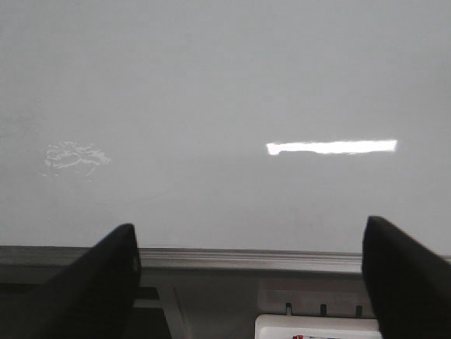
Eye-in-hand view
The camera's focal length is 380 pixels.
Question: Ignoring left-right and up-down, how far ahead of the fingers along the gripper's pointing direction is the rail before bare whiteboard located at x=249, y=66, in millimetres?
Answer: In the gripper's forward direction, the gap from the tips to the rail before bare whiteboard located at x=249, y=66 measures 259 millimetres.

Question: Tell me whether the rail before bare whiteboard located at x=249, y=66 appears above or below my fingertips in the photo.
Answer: In the photo, the rail before bare whiteboard located at x=249, y=66 is above the fingertips.

